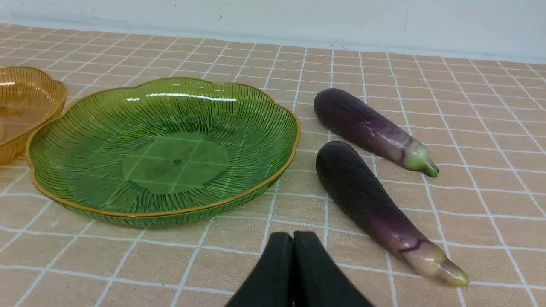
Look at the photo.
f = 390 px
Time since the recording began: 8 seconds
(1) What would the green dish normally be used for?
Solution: Holding or serving food
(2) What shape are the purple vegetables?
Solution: Long and slightly curved
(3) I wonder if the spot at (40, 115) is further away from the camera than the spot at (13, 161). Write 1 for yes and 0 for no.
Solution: 1
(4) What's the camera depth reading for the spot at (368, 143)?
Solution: 418 millimeters
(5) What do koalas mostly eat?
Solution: Koalas mostly eat eucalyptus leaves.
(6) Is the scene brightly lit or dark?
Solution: Brightly lit
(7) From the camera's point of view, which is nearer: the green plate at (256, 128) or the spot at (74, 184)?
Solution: the spot at (74, 184)
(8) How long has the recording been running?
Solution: 8 seconds
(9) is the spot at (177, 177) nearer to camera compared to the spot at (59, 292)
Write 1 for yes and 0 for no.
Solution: 0
